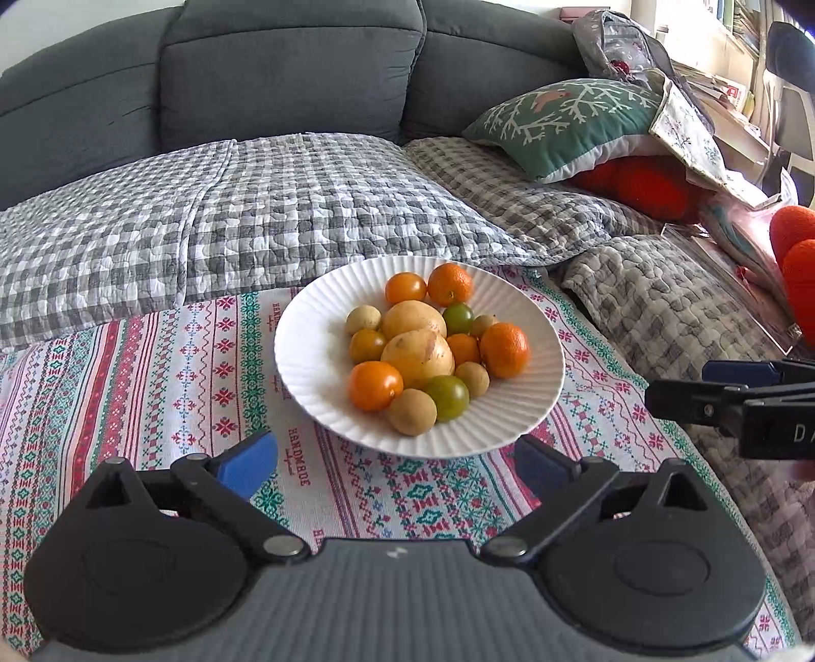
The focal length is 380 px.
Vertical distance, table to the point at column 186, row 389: 0.0 cm.
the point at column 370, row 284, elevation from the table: 2.3 cm.
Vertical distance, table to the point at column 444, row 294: 3.9 cm.
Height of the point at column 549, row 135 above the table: 13.6 cm.
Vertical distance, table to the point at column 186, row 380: 0.0 cm.
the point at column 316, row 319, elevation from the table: 2.4 cm.
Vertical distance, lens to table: 22.1 cm.
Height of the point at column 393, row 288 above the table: 3.8 cm.
